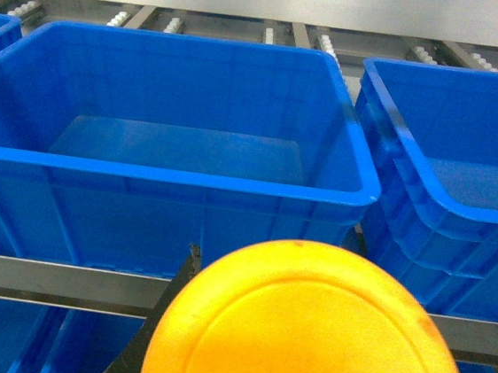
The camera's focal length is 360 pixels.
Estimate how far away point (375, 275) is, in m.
0.085
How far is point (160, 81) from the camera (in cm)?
56.3
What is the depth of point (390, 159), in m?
0.379
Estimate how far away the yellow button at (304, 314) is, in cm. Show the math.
True size ~ 6.2 cm
Endpoints: (163, 314), (428, 314)
Size in pixels = 428 - 163 = 265 px
Distance = focal length * true size / size in pixels = 360 * 6.2 / 265 = 8.4 cm
